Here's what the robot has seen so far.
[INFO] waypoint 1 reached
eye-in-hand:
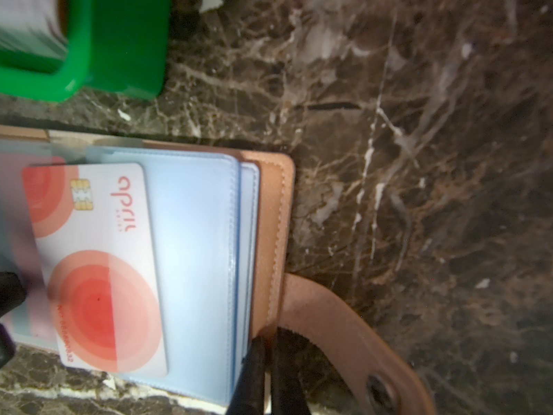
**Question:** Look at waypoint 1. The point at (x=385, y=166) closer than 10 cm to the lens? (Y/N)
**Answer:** Y.

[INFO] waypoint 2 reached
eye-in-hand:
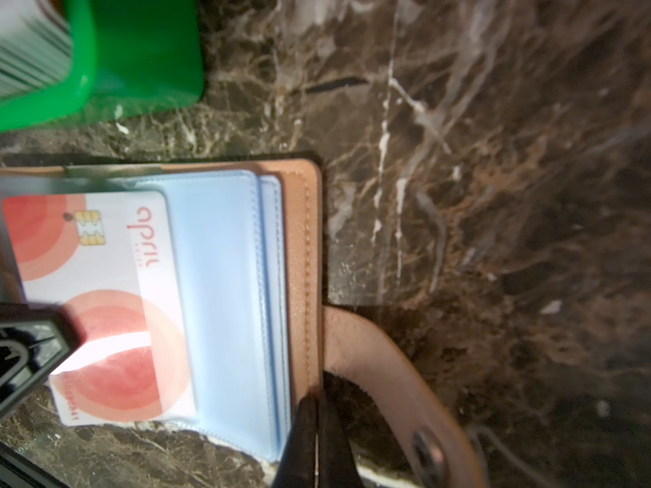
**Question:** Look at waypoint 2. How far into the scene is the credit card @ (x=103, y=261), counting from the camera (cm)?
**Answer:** 8.5 cm.

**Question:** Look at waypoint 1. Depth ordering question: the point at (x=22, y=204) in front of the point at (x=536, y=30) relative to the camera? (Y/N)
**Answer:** N.

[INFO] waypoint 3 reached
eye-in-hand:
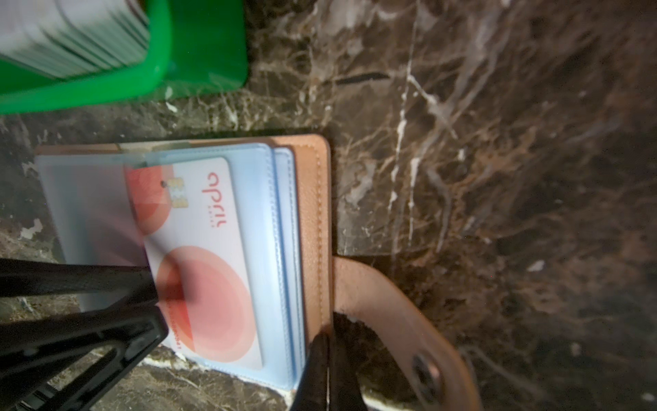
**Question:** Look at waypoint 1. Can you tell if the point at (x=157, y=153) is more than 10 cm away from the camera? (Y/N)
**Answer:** N.

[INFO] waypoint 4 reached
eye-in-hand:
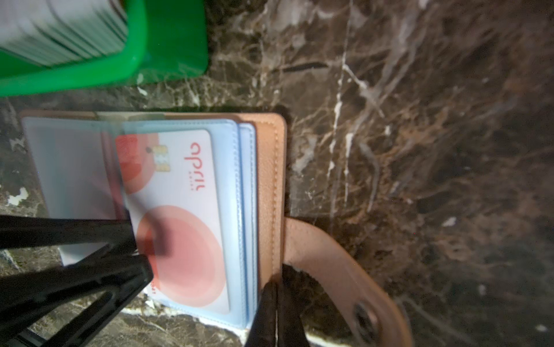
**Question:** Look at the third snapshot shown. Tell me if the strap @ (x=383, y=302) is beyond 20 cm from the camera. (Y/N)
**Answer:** N.

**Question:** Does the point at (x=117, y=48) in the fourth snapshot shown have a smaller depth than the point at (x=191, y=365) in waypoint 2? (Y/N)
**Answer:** Y.

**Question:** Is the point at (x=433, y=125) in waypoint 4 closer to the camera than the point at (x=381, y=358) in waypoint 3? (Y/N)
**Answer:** Y.

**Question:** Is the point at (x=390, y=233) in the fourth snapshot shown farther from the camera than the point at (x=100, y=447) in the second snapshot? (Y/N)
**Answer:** N.

